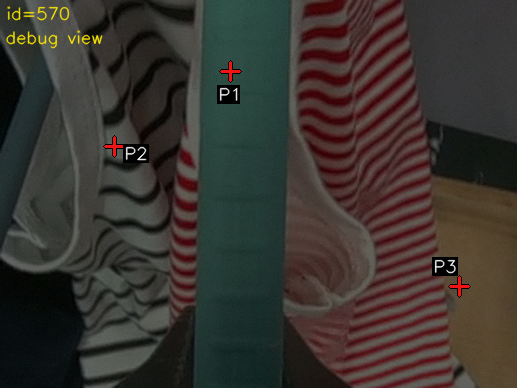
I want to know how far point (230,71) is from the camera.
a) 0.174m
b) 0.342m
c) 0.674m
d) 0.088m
d) 0.088m
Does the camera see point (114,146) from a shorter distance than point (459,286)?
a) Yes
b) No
a) Yes
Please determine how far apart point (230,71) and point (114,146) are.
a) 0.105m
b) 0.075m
a) 0.105m
